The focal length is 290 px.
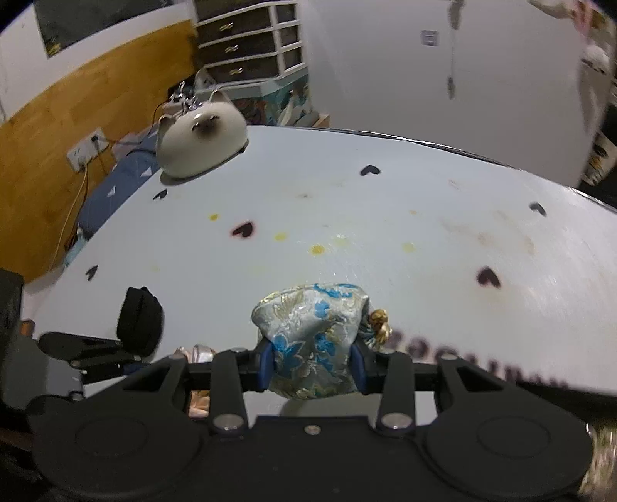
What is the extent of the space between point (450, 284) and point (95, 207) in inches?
37.12

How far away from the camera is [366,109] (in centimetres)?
100.9

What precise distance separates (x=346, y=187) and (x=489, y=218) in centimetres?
20.0

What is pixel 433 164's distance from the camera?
0.40 m

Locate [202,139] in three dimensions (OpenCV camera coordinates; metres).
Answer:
(-0.191, -0.218, 0.427)

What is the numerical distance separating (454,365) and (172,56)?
1.45 meters

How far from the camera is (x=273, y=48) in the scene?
2.434ft

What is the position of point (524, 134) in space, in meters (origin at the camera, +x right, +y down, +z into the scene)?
(0.761, -0.484, 0.746)

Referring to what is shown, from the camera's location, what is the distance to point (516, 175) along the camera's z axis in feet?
1.20

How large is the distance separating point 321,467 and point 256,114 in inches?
39.99

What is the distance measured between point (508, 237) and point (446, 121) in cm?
81.9

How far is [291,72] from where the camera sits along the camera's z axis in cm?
86.9

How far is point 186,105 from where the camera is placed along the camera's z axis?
410 millimetres

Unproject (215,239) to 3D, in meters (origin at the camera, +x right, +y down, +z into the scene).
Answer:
(-0.128, -0.037, 0.357)

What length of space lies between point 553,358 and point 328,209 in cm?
31.8

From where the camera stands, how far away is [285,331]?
0.12 m

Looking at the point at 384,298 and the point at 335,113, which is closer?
the point at 384,298

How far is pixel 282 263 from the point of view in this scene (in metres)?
0.32

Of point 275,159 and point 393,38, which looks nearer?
point 275,159

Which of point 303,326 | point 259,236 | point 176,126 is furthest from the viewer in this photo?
point 176,126

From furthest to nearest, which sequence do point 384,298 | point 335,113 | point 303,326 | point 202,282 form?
point 335,113 > point 202,282 > point 384,298 > point 303,326

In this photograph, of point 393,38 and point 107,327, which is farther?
point 393,38

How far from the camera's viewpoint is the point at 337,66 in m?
0.91
